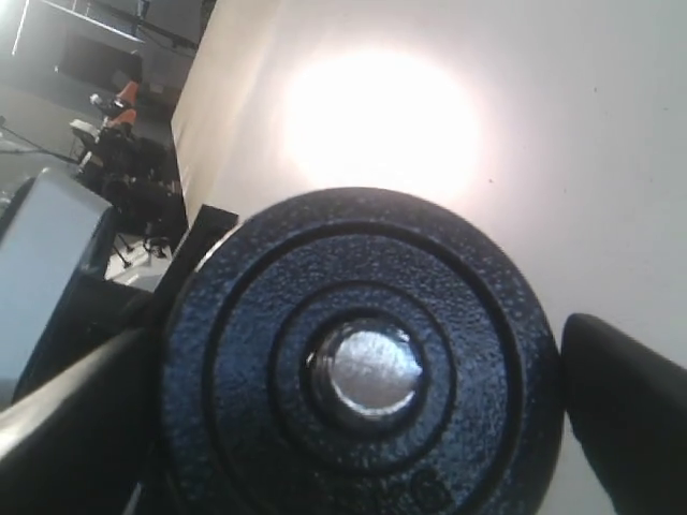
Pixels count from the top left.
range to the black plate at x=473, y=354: 10 cm
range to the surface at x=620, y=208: 21 cm
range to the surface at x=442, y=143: 35 cm
